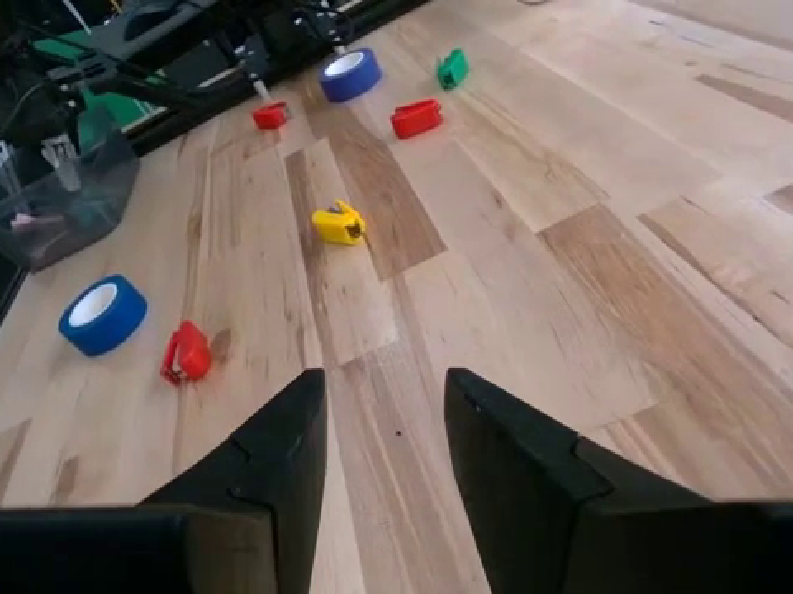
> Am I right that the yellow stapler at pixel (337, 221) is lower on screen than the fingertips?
No.
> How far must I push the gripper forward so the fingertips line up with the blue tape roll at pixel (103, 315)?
25.9 centimetres.
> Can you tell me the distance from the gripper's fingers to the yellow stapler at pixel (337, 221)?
25.1 centimetres.
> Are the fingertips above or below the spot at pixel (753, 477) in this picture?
Above.
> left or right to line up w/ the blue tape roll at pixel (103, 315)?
Left.
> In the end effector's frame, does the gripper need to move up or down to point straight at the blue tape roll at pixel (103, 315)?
Down.
